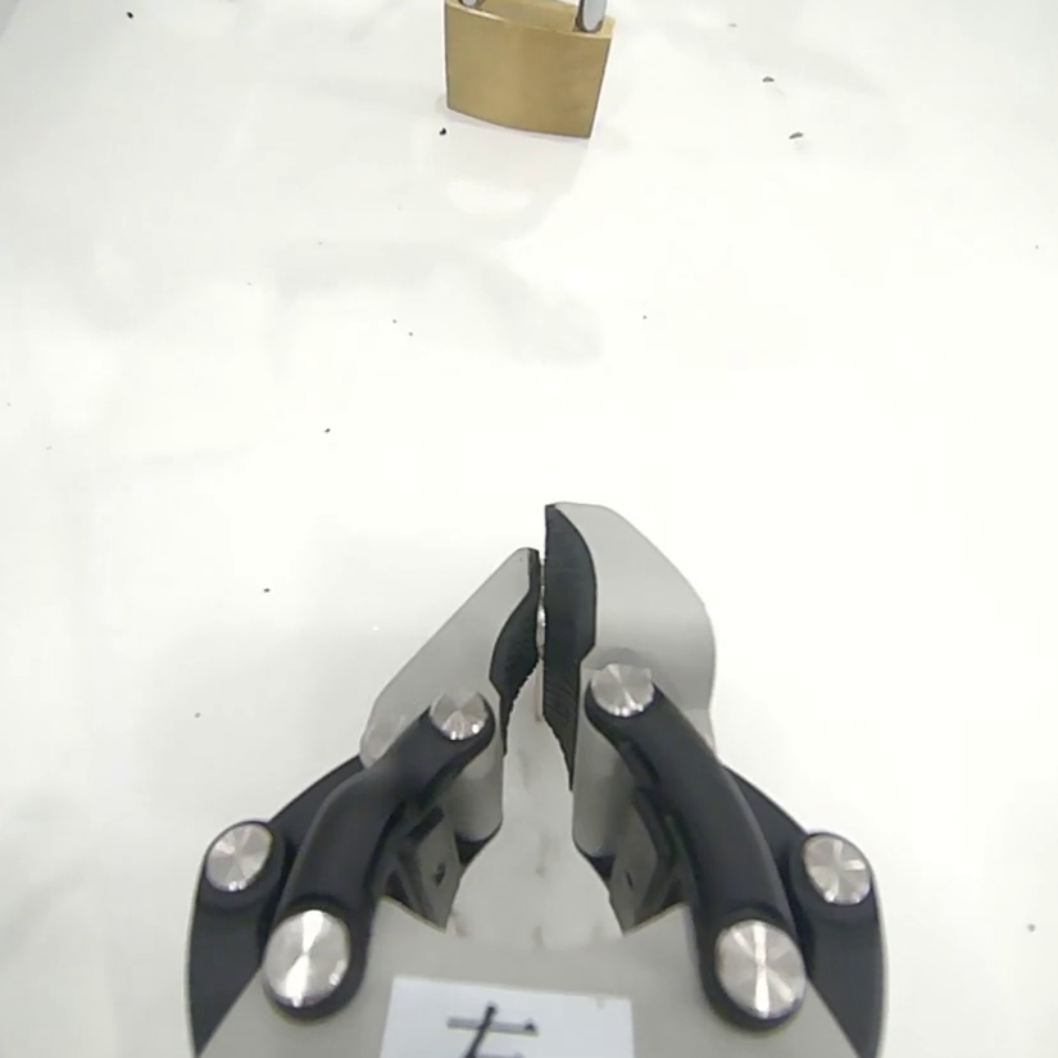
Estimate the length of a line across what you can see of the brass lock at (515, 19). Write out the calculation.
True size ≈ 4.6 cm
Edge pixels: (444, 19), (613, 19)
Apparent size = 613 − 444 = 169 px
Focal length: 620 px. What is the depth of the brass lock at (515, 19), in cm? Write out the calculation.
Depth = focal length × true size ÷ apparent size = 620 × 4.6 ÷ 169 = 16.9 cm
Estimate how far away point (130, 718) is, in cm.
13.5
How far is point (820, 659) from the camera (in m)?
0.149
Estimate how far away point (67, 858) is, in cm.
12.7
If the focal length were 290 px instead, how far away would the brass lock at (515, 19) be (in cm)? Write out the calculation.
Depth = focal length × true size ÷ apparent size = 290 × 4.6 ÷ 169 = 7.9 cm
